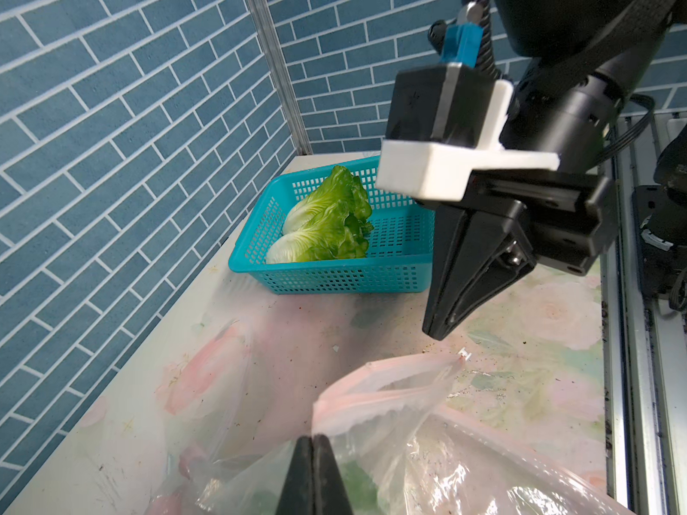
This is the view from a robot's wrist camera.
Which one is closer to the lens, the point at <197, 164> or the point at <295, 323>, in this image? The point at <295, 323>.
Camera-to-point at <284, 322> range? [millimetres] 486 millimeters, roughly.
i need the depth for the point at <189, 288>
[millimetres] Roughly 607 millimeters.
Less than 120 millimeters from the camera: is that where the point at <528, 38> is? no
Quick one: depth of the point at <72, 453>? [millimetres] Looks like 407 millimeters.
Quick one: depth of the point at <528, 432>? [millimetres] It's roughly 322 millimeters from the lens.
